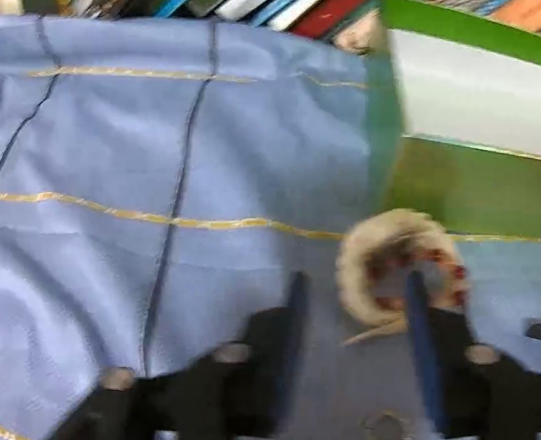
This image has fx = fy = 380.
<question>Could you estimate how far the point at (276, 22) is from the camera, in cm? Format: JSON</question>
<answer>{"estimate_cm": 31.9}</answer>
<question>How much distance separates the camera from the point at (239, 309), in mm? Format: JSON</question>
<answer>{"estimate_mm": 190}</answer>
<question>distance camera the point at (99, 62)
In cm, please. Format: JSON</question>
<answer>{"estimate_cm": 31.1}</answer>
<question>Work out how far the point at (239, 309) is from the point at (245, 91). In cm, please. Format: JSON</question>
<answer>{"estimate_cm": 17.8}</answer>
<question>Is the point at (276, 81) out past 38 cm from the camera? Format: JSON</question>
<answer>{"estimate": false}</answer>
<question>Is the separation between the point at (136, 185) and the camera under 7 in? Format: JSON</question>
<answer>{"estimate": false}</answer>
